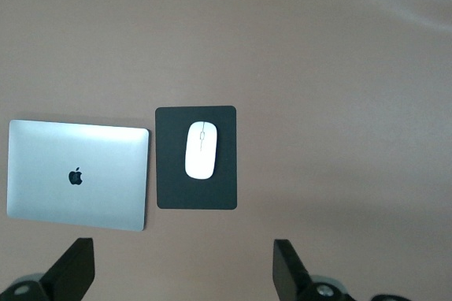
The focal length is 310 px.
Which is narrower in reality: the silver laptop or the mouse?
The mouse
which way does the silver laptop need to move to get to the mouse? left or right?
Right
